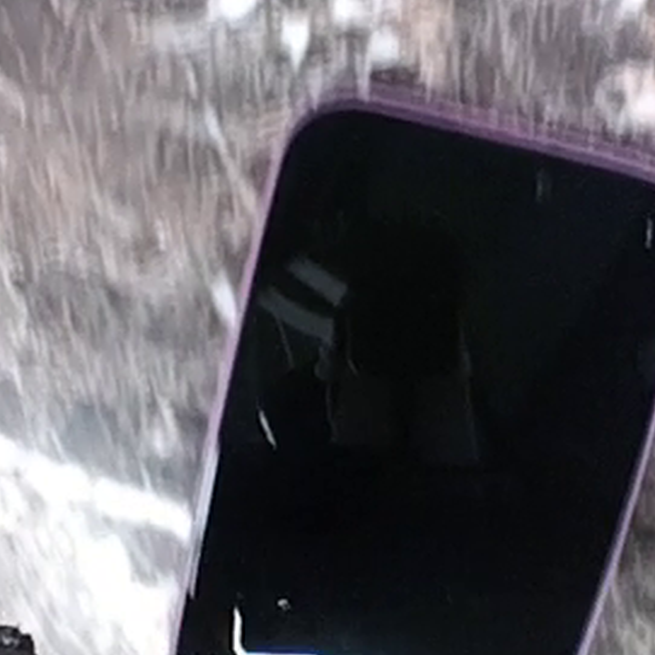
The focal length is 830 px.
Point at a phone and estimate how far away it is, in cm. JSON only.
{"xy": [436, 419], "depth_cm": 13.9}
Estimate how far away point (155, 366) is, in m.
0.14
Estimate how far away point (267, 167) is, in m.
0.14
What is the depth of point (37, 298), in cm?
14.1
